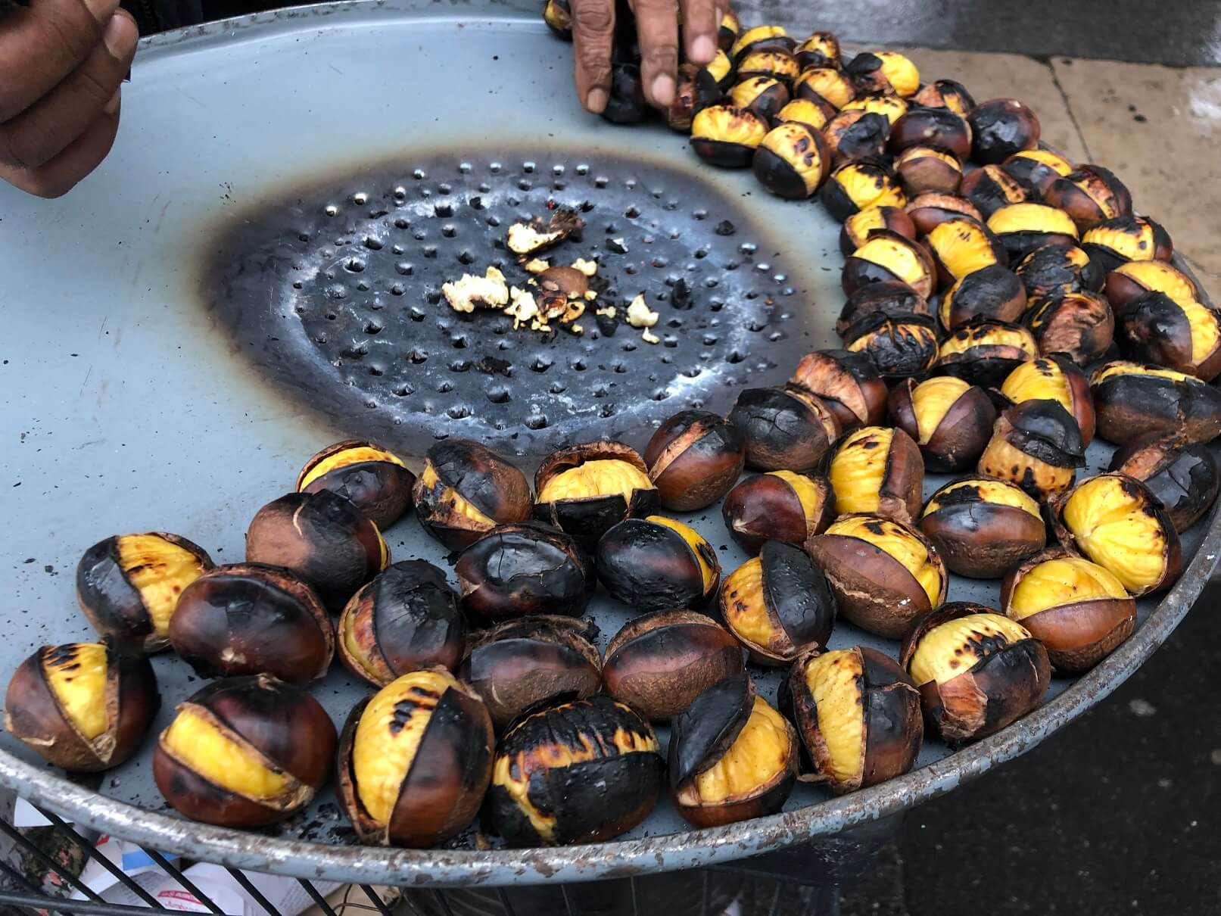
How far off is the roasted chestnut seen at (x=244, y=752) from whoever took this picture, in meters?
0.273
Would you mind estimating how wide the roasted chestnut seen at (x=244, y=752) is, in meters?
0.035
